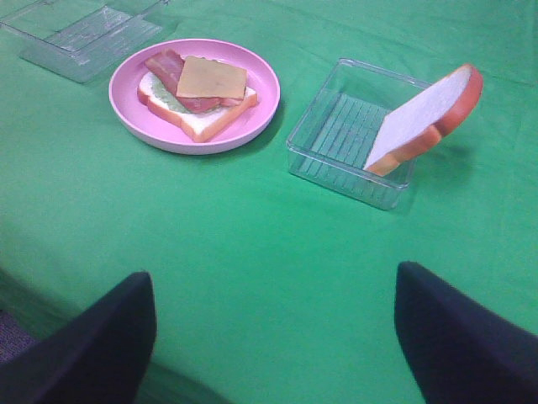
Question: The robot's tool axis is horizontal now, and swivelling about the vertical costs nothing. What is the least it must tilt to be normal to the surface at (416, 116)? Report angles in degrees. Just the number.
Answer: 28

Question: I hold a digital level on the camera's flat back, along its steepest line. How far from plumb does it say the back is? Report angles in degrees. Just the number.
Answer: 51

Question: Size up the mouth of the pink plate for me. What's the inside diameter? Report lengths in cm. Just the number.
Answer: 20

